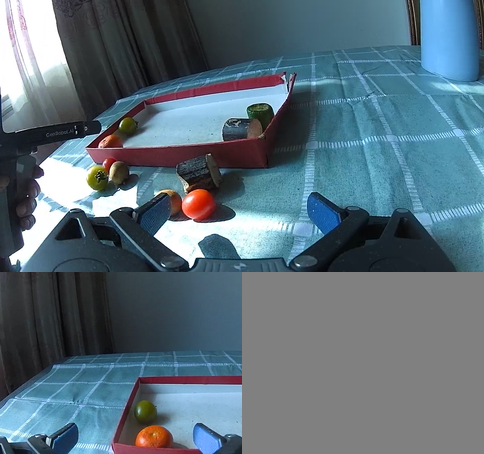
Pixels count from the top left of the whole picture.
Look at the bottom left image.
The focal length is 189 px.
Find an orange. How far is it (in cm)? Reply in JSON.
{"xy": [154, 436], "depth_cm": 20.7}
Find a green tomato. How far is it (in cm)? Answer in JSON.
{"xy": [145, 411], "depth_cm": 26.7}
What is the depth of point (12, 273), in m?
0.632
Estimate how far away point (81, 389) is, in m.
0.413
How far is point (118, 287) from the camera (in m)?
1.202
